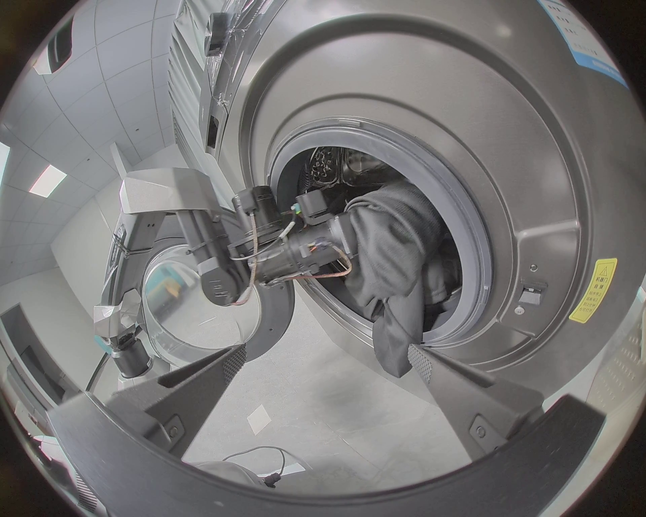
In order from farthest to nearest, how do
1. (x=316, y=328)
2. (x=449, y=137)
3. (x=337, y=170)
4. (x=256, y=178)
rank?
(x=316, y=328), (x=337, y=170), (x=256, y=178), (x=449, y=137)

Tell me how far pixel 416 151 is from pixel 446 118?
2.7 cm

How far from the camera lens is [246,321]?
0.401 m

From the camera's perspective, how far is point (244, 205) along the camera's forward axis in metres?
0.185

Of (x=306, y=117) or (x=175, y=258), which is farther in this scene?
(x=175, y=258)

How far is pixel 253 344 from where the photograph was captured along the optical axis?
42.6 cm

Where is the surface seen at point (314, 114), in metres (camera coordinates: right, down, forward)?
(-0.008, -0.123, 0.124)

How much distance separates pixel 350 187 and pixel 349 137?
16.67 inches

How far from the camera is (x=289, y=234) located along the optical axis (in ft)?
0.684

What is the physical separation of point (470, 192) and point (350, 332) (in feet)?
1.291

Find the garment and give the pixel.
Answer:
(390,255)

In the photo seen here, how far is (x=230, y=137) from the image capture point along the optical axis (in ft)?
0.735

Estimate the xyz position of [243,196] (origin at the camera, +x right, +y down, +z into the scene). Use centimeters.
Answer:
(-9.2, -7.1, 18.3)

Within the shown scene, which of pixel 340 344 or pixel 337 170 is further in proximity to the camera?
pixel 340 344

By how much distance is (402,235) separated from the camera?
156 mm

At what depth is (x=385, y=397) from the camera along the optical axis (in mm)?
414

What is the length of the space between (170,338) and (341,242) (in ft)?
1.723

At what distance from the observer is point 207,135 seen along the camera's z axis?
0.850 ft
